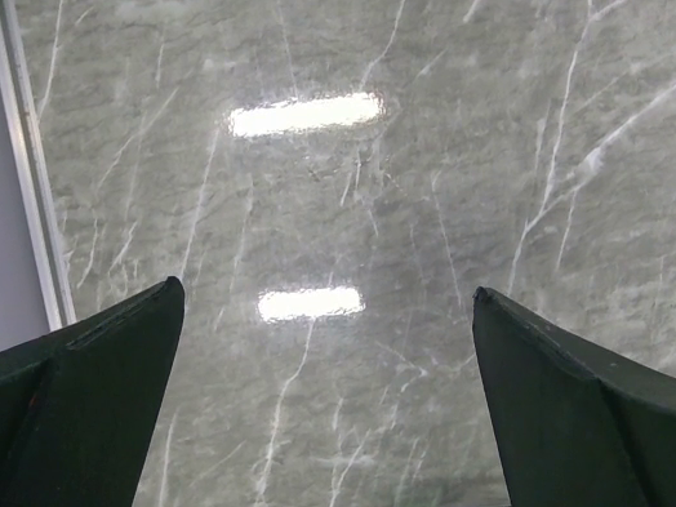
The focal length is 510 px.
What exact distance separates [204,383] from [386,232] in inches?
7.17

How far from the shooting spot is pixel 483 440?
1.277 ft

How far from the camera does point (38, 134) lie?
366 millimetres

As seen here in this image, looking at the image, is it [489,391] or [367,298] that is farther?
[367,298]

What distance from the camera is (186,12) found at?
1.124 feet

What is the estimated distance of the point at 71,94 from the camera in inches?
14.10

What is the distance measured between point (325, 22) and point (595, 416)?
32.3cm

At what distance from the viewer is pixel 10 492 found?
3.03 inches

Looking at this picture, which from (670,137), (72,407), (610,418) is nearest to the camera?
(610,418)

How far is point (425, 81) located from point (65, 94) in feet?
0.840

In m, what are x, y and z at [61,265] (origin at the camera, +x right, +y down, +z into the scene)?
(-0.209, 0.009, 0.384)

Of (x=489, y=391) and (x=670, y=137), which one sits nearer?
(x=489, y=391)

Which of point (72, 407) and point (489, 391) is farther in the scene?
point (489, 391)

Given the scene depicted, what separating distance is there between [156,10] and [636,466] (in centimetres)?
37.8

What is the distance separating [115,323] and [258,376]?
291 millimetres

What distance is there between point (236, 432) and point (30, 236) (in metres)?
0.221

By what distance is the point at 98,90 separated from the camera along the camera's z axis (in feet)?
1.169

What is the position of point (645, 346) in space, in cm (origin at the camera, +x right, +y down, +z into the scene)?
(22.7, 6.8, 36.8)

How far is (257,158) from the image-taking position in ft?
1.177

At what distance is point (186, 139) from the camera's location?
359 mm

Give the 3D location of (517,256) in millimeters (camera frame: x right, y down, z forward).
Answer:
(130, 2, 361)

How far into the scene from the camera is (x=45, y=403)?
84 millimetres

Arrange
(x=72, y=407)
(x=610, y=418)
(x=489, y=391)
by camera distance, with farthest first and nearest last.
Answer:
(x=489, y=391)
(x=72, y=407)
(x=610, y=418)
